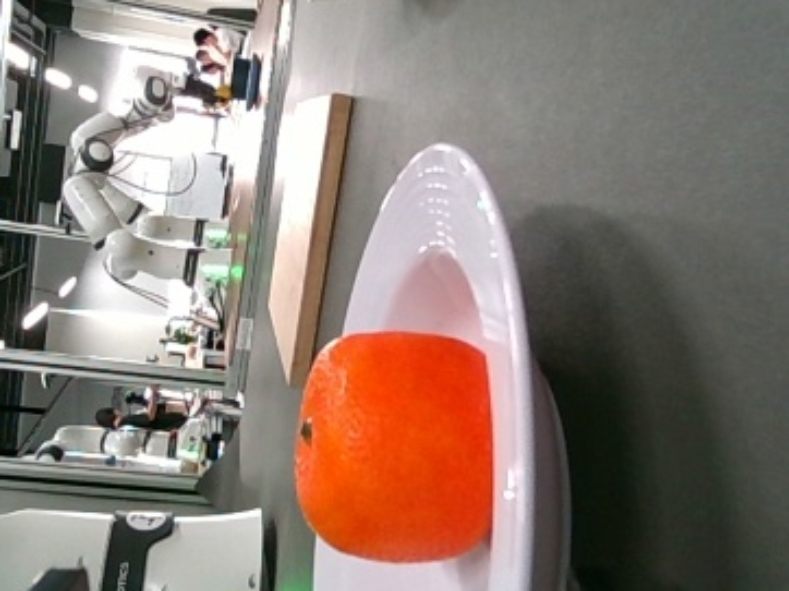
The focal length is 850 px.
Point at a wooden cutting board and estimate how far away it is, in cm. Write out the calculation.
Pixel: (317, 125)
Opposite edges: (281, 351), (319, 99)
Size in the image = √((319 - 281)² + (351 - 99)²) = 255 px
Physical size ≈ 22.7 cm
Depth = focal length · physical size / size in the image = 850 · 22.7 / 255 = 75.7 cm
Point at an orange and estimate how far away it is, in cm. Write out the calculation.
Pixel: (395, 452)
Opposite edges: (393, 332), (393, 561)
Size in the image = 561 - 332 = 229 px
Physical size ≈ 6.2 cm
Depth = focal length · physical size / size in the image = 850 · 6.2 / 229 = 23.0 cm
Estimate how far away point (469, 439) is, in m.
0.21
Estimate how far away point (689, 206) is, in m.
0.17
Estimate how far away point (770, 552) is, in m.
0.13
